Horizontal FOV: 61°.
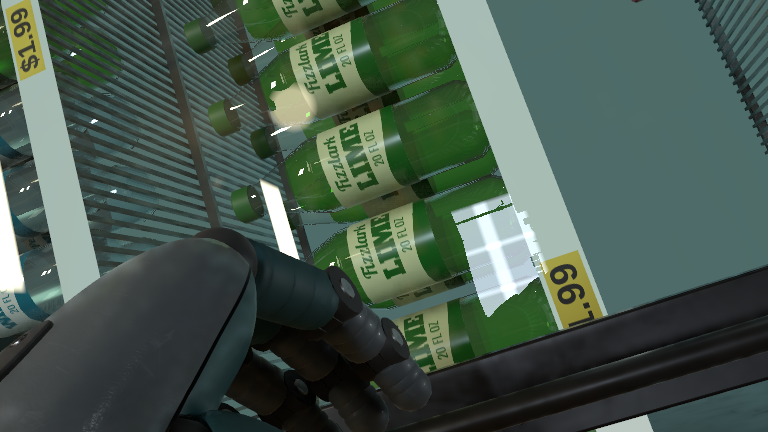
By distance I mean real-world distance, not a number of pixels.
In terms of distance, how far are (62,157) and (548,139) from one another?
0.71 metres

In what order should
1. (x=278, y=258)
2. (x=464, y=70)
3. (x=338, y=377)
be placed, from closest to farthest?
(x=278, y=258) → (x=338, y=377) → (x=464, y=70)

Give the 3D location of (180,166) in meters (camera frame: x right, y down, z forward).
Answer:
(-0.364, -0.089, 1.162)

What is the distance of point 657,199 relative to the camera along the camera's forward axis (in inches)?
37.91

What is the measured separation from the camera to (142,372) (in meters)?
0.09

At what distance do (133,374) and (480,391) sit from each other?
10.48 inches

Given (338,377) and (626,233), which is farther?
(626,233)

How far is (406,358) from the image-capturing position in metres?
0.19

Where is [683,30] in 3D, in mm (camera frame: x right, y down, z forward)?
(455, -282, 986)

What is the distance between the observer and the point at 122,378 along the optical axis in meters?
0.09

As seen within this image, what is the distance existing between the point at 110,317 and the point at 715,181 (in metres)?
1.00

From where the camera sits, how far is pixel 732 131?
95.1 cm

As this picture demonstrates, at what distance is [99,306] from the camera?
10.6 centimetres

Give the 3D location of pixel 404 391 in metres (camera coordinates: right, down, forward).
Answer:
(0.006, 0.052, 0.194)

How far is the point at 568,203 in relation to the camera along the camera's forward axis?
3.257 ft

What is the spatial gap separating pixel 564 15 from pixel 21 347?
1.05 meters

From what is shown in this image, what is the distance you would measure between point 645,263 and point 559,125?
24.5 centimetres

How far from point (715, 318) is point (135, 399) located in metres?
0.30

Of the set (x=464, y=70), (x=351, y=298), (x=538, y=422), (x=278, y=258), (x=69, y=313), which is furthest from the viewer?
(x=464, y=70)

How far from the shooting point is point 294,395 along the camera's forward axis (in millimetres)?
199

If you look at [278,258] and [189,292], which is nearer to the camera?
[189,292]

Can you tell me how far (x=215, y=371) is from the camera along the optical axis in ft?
0.35

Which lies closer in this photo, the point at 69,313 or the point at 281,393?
the point at 69,313
